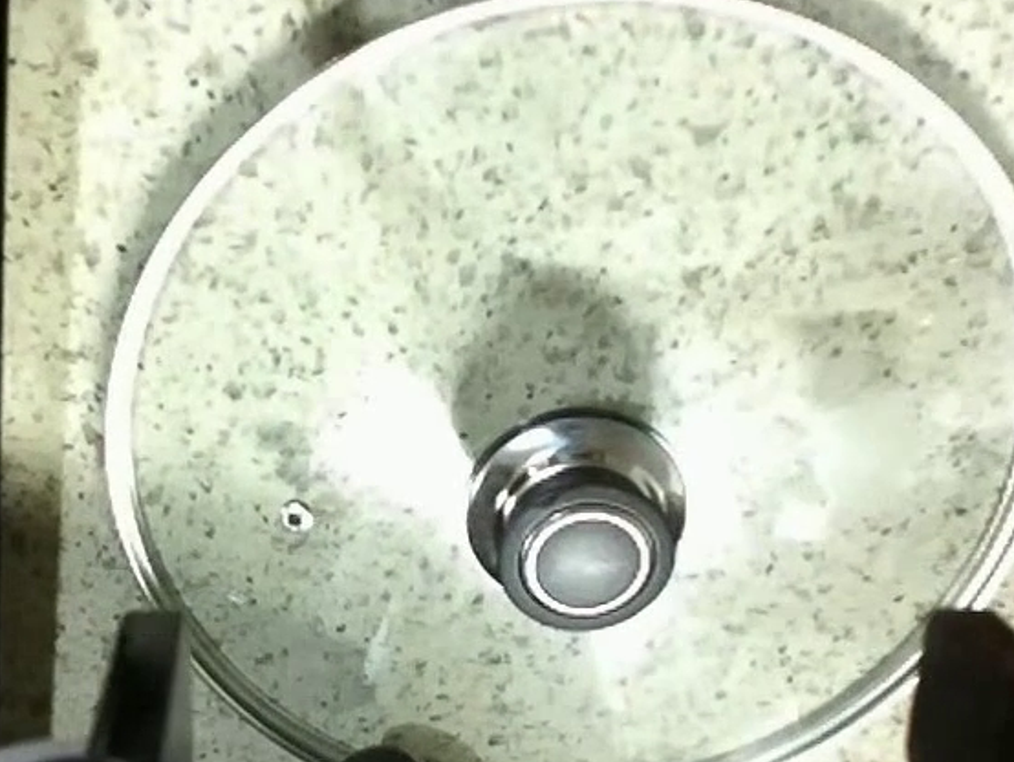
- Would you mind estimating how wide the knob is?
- 5.6 cm
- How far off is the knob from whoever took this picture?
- 33.8 cm
